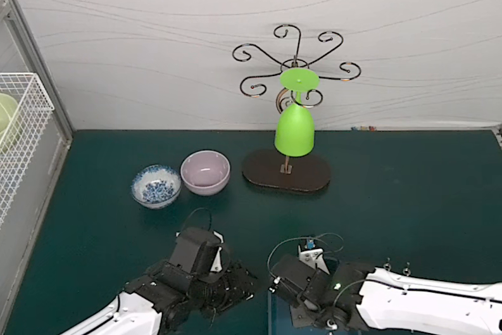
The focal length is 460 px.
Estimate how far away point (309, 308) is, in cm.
66.6
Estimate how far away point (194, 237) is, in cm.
69.7
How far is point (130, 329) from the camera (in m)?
0.557
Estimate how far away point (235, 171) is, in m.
1.122
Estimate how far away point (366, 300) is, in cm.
57.6
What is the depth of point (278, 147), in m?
0.974
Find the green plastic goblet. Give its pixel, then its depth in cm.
(295, 123), 92.7 cm
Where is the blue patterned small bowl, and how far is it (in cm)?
(154, 187), 110.3 cm
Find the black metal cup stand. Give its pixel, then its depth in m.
(293, 165), 1.137 m
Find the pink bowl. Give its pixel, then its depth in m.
(206, 173), 1.103 m
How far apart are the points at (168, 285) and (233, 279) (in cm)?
14.6
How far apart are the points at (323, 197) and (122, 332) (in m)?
0.663
